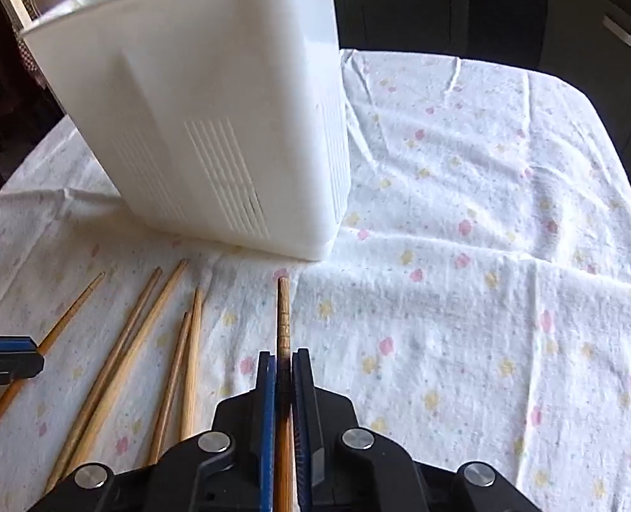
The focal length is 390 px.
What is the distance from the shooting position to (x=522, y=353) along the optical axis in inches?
6.73

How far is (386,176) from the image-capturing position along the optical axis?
0.251 metres

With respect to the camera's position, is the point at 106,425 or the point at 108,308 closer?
the point at 106,425

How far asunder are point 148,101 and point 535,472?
235mm

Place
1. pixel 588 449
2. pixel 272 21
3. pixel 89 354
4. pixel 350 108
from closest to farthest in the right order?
pixel 272 21
pixel 588 449
pixel 89 354
pixel 350 108

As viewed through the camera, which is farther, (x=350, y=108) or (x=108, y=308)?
(x=350, y=108)

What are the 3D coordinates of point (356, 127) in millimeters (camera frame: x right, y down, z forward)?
(32, -97, 285)

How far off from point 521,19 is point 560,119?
2.706 feet

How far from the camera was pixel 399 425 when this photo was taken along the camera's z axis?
16.1 centimetres

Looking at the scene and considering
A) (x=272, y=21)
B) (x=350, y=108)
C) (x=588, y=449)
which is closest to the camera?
(x=272, y=21)

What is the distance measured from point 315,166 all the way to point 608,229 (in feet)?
0.660

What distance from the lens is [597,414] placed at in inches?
5.72

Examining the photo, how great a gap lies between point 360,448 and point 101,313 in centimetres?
19.9

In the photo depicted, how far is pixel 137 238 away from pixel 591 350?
286 mm

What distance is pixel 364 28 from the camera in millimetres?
1581

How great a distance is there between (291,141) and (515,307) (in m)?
0.139

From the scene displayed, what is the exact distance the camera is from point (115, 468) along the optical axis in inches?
6.20

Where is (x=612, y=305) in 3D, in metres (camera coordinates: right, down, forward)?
(0.171, 0.025, 0.175)

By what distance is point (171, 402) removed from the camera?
0.175 meters

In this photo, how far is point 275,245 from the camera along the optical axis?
8.35 inches

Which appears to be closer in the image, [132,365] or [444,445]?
[444,445]

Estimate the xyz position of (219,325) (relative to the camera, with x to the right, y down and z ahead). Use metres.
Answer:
(-0.051, 0.036, 0.200)

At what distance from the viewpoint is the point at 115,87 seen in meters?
0.141
